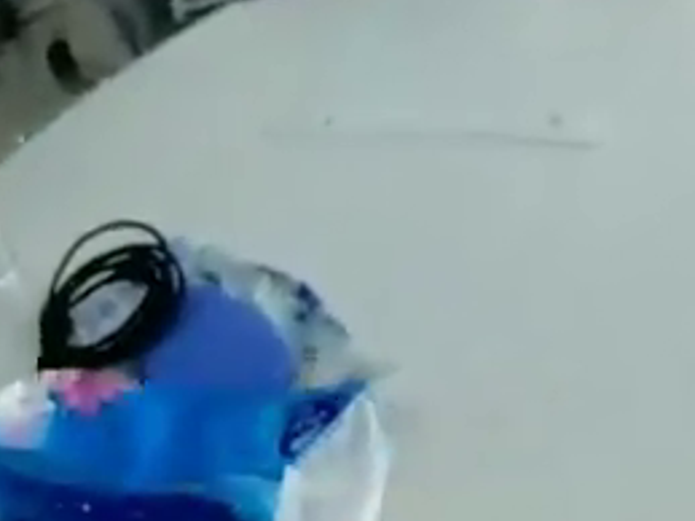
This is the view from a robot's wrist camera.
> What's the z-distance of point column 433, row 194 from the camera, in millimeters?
Around 383mm.
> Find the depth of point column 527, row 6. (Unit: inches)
About 27.2in.
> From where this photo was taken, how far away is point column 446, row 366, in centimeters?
26.7cm, roughly.
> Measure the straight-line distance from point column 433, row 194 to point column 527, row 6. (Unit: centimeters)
Straight line: 46.9cm.
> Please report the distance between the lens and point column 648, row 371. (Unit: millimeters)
Maybe 236mm.
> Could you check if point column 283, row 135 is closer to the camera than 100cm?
Yes.
